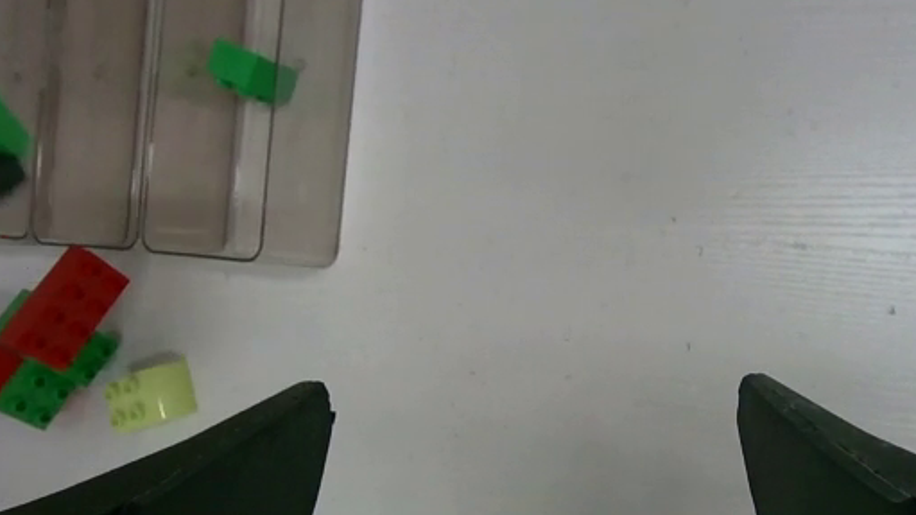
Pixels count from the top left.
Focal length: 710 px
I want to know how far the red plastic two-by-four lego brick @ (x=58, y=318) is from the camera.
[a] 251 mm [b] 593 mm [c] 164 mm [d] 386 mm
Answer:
[d] 386 mm
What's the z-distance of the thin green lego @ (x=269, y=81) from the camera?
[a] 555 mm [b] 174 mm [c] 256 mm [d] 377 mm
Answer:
[d] 377 mm
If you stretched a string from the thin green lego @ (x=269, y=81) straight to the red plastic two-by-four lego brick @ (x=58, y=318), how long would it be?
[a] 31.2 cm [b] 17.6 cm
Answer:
[b] 17.6 cm
